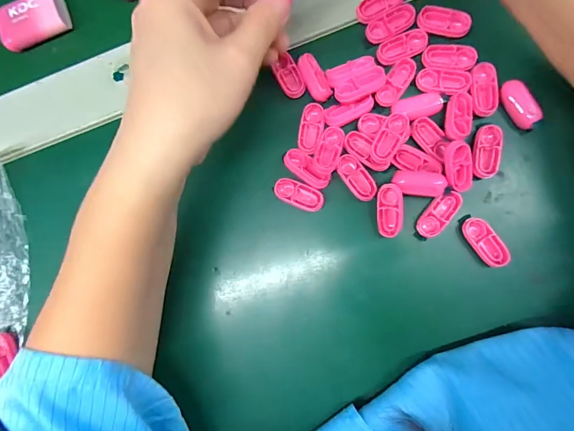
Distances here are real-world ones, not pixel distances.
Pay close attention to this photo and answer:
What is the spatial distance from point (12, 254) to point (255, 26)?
24.0 centimetres

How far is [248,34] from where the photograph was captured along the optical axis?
7.02 inches

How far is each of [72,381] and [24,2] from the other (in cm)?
27.7

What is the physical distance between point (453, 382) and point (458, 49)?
0.677 feet

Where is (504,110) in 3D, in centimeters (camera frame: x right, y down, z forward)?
(14.6, -7.0, 23.5)

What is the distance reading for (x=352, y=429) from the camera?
22.2 centimetres

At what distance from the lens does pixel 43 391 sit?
6.90 inches

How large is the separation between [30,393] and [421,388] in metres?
0.203

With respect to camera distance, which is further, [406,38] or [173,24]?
[406,38]

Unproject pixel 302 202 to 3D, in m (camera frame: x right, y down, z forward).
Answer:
(0.011, -0.009, 0.244)

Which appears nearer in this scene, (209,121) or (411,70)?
(209,121)

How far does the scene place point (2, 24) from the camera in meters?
0.280

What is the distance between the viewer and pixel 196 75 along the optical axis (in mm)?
166

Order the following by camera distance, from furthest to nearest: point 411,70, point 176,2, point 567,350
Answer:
1. point 411,70
2. point 567,350
3. point 176,2

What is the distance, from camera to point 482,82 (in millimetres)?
231

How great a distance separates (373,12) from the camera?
0.241 m

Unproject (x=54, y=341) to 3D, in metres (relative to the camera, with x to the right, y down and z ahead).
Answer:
(-0.110, 0.059, 0.180)

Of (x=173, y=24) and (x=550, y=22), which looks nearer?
(x=173, y=24)

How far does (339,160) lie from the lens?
0.241 m

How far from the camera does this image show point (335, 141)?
0.240 meters

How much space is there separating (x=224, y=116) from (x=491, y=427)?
0.670 ft

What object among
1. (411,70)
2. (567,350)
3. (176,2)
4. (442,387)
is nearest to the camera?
(176,2)

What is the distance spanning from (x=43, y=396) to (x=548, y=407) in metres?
0.243
